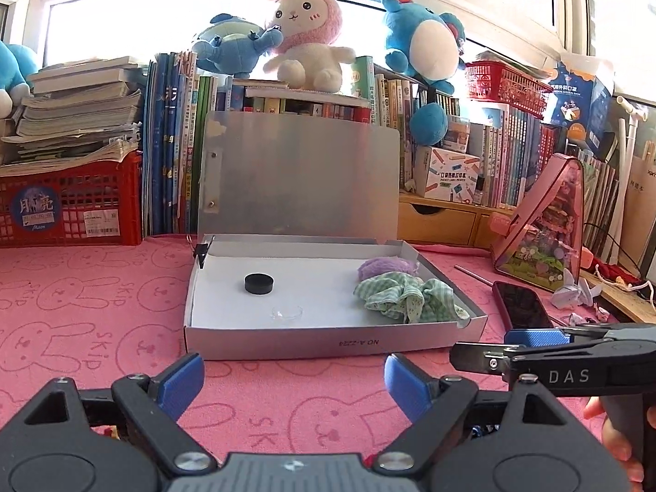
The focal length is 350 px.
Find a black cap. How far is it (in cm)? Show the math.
Location: (259, 283)
Edges: (244, 284), (273, 284)
Size in pixels = 273 − 244 = 29 px
Physical size ≈ 3.4 cm
Distance from the camera = focal length × physical size / size in pixels = 350 × 3.4 / 29 = 41.0 cm
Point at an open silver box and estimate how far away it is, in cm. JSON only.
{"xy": [333, 344], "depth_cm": 29.5}
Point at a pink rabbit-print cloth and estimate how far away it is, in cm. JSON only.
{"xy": [66, 312], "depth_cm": 31.5}
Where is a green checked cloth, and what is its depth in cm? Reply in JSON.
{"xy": [407, 296], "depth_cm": 31.1}
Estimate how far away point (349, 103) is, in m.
0.510
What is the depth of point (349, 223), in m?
0.542
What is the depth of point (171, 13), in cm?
53.6
